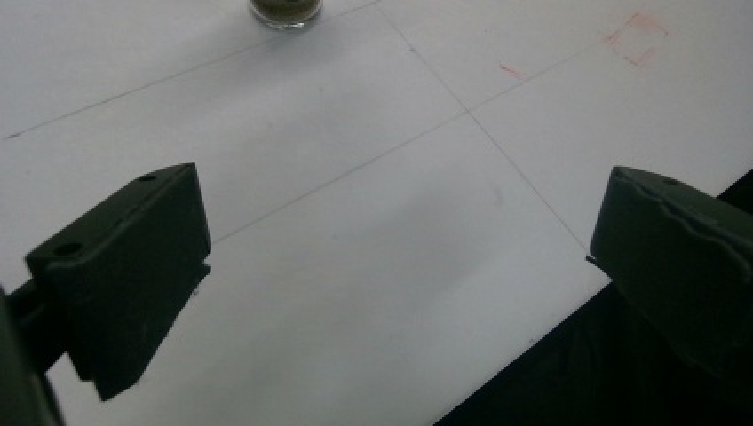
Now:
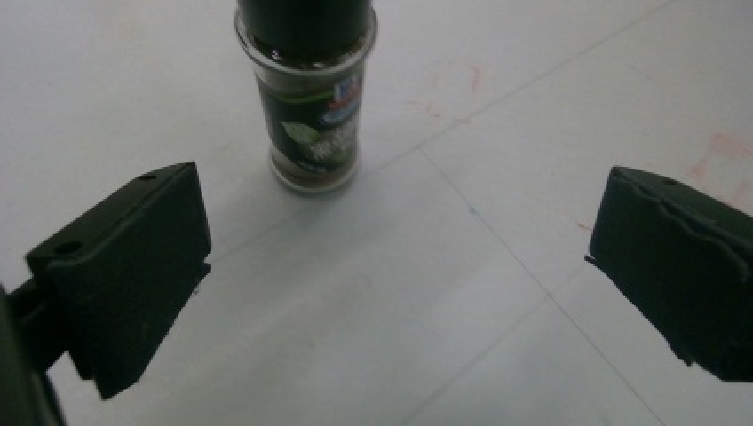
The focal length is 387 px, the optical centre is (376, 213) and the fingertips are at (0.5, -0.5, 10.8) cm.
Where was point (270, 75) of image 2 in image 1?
out of view
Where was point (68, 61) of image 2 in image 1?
out of view
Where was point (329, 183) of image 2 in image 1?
[295, 18]
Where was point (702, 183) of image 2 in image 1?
[614, 47]
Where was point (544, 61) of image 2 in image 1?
out of view
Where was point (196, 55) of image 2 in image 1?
out of view
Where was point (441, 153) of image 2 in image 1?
[392, 9]
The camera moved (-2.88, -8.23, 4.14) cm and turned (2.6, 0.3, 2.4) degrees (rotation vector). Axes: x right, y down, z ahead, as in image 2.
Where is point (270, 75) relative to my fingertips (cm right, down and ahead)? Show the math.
Same point in image 1: out of view, so can't triangulate
Estimated depth ~ 11.4 cm
Right of the camera = (x - centre x) * depth / focal length = (270 - 376) * 11.4 / 387 = -3.1 cm
Down from the camera = (y - centre y) * depth / focal length = (75 - 213) * 11.4 / 387 = -4.1 cm
Offset = (right, down, depth) - fingertips = (-3.1, -4.1, 11.4) - (0.5, -0.5, 10.8) = (-3.6, -3.6, 0.6) cm
Between the fingers? no
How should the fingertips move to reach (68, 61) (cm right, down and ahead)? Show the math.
Same point in image 1: out of view, so can't triangulate
Estimated depth ~ 19.6 cm
Right of the camera ~ -15.8 cm
Down from the camera ~ -7.8 cm
Offset = (right, down, depth) - fingertips = (-15.8, -7.8, 19.6) - (0.5, -0.5, 10.8) = (-16.3, -7.3, 8.8) cm
Between the fingers? no
